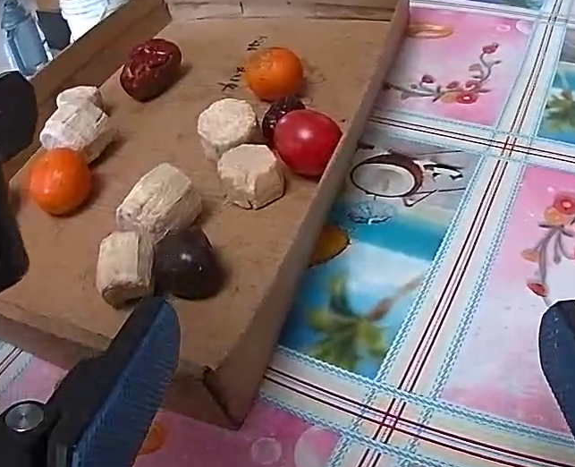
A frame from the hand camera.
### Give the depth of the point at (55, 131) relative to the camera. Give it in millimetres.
264 mm.

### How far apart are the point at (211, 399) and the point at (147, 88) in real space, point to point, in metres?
0.217 m.

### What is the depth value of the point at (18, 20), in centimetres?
194.0 cm.

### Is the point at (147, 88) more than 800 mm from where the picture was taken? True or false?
False.

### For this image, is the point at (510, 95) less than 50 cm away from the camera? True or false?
True.

